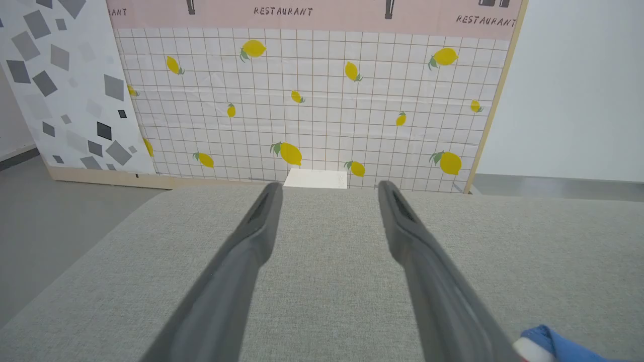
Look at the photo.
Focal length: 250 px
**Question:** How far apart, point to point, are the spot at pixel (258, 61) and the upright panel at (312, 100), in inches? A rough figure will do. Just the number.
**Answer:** 8

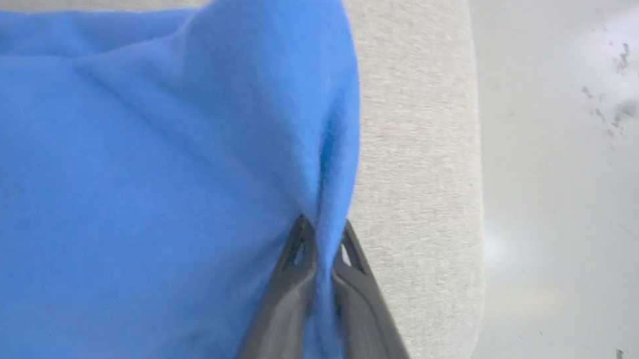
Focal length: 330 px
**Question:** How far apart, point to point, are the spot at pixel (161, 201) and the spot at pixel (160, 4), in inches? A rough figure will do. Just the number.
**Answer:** 4

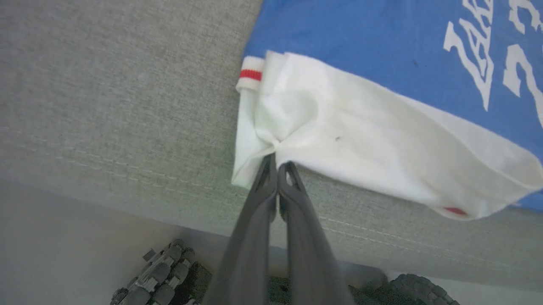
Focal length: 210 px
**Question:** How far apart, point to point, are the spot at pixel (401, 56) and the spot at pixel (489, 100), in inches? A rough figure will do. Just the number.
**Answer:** 4

